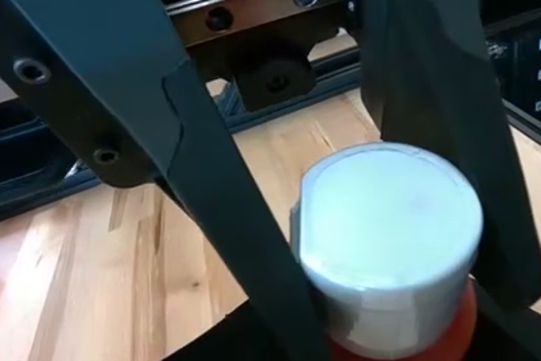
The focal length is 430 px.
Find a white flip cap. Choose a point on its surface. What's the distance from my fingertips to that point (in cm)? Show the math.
Where the fingertips would meet: pixel (374, 283), depth ≈ 11.0 cm
White flip cap: pixel (388, 225), depth ≈ 6.2 cm
Forward = object depth - fingertip depth = 6.2 - 11.0 = -4.8 cm
Right of the fingertips ≈ -0.2 cm
Down from the fingertips ≈ -1.7 cm
Straight-line distance = sqrt(forward^2 + right^2 + down^2) = sqrt((-4.8)^2 + (-0.2)^2 + (-1.7)^2) = 5.1 cm
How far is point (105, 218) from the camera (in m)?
0.403
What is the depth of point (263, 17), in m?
0.099
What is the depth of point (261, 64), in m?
0.118
